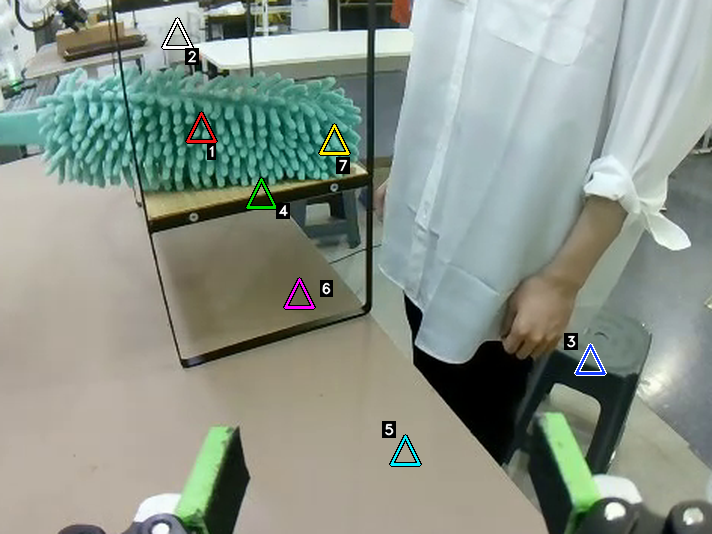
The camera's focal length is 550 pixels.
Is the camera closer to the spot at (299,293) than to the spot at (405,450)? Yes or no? no
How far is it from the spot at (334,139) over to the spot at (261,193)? about 8.5 cm
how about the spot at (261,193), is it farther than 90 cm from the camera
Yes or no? no
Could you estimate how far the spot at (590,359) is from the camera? about 117.5 cm
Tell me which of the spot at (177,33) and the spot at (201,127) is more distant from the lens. the spot at (177,33)
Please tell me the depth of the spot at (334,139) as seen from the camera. about 48.6 cm
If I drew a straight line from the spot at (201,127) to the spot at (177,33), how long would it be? about 503.8 cm
